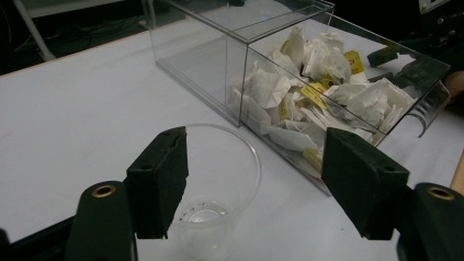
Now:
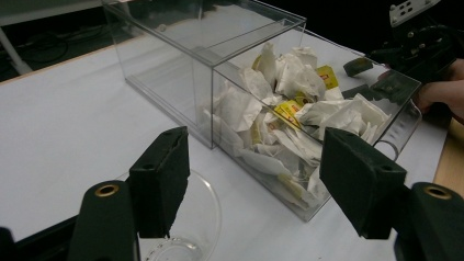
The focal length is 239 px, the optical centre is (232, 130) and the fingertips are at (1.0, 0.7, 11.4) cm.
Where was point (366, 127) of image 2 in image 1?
[392, 109]
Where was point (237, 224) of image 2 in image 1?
[263, 195]
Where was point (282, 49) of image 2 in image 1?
[309, 35]
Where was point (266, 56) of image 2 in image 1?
[293, 40]
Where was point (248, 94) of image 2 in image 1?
[277, 74]
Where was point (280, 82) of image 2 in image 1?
[307, 65]
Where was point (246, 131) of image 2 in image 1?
[274, 108]
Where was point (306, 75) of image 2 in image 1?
[334, 57]
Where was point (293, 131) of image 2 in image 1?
[319, 109]
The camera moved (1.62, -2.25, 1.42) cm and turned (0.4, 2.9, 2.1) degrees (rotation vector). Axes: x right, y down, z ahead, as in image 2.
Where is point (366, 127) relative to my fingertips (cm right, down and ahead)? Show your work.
Same point in image 1: (392, 109)
Lens distortion: small
Without the rotation = (392, 109) rotated by (-0.4, -2.9, -2.1) degrees = (374, 106)
Parallax in y = 106 - 127 = -21 px
Pixels from centre = 106 - 130 = -24 px
Depth = (focal length · move down - pixels from centre · move ahead) / parallax = (239 · (-2.25) - (-24) · 1.42) / (-21) = (-537.75 - (-34.08)) / (-21) = -503.67 / (-21) = 24.0 cm
Right of the camera = (x - centre x) · depth / focal length = (366 - 232) · 24.0 / 239 = 13.5 cm
Down from the camera = (y - centre y) · depth / focal length = (127 - 130) · 24.0 / 239 = -0.3 cm
Offset = (right, down, depth) - fingertips = (13.5, -0.3, 24.0) - (1.0, 0.7, 11.4) = (12.5, -1.0, 12.6) cm
Between the fingers? no
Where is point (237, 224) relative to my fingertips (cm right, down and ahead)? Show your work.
Same point in image 1: (263, 195)
Lens distortion: small
Without the rotation = (263, 195) rotated by (-0.4, -2.9, -2.1) degrees = (253, 195)
Parallax in y = 195 - 224 = -29 px
Pixels from centre = 195 - 130 = 65 px
Depth = (focal length · move down - pixels from centre · move ahead) / parallax = (239 · (-2.25) - 65 · 1.42) / (-29) = (-537.75 - 92.3) / (-29) = -630.05 / (-29) = 21.7 cm
Right of the camera = (x - centre x) · depth / focal length = (237 - 232) · 21.7 / 239 = 0.5 cm
Down from the camera = (y - centre y) · depth / focal length = (224 - 130) · 21.7 / 239 = 8.5 cm
Offset = (right, down, depth) - fingertips = (0.5, 8.5, 21.7) - (1.0, 0.7, 11.4) = (-0.5, 7.8, 10.3) cm
Between the fingers? no
